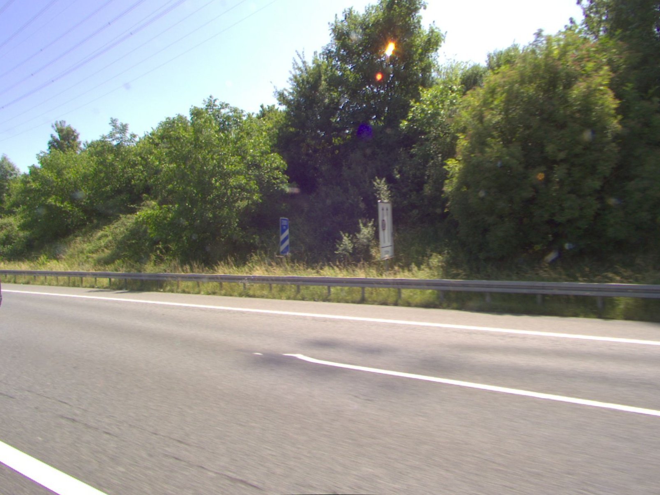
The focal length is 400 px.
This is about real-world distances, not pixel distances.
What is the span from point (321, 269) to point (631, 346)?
12181 mm

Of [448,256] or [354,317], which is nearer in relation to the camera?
[354,317]

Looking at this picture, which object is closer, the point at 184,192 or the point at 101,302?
the point at 101,302

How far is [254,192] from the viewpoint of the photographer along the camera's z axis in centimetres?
2241

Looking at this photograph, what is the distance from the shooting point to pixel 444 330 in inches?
326

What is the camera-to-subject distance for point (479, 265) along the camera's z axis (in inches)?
614

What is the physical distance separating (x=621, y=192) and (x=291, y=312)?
11.2 meters

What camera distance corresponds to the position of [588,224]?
13572 millimetres

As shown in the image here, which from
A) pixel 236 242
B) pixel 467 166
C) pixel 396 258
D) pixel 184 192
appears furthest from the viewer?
pixel 236 242

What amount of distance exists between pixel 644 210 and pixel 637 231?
5.74 ft

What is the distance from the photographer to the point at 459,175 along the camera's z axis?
15838 millimetres

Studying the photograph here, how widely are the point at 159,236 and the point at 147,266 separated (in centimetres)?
336

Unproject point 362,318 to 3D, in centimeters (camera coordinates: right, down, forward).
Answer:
(79, 167, 986)

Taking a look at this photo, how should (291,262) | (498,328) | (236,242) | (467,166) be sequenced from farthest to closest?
1. (236,242)
2. (291,262)
3. (467,166)
4. (498,328)

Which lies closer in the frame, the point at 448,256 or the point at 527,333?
the point at 527,333

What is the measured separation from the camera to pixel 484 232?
15.9 metres

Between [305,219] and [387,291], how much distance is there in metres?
11.0

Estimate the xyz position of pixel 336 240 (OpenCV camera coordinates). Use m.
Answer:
(0.33, -0.32, 19.94)

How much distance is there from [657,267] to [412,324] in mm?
9422

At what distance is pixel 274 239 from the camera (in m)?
21.4

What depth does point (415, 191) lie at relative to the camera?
19540mm

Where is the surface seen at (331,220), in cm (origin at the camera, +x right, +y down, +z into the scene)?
(8, -125, 1937)

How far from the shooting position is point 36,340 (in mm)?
7364
